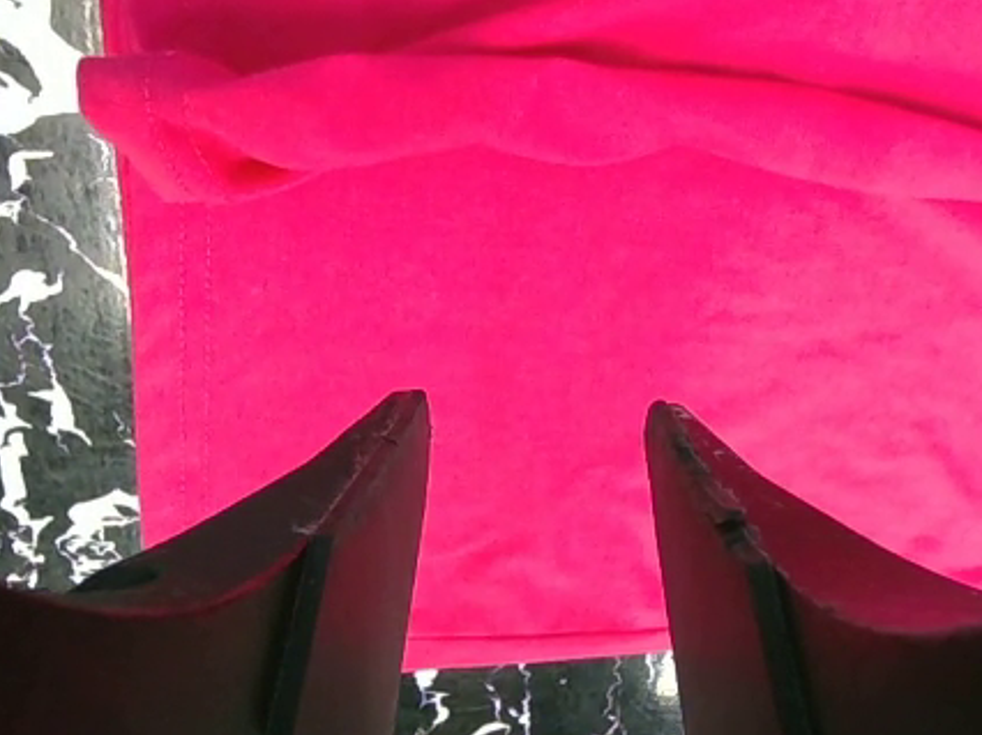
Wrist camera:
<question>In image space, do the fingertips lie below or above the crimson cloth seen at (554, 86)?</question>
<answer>below</answer>
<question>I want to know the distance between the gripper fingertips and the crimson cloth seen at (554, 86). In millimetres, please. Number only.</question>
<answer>99</answer>
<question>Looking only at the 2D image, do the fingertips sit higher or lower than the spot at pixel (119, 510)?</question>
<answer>higher</answer>
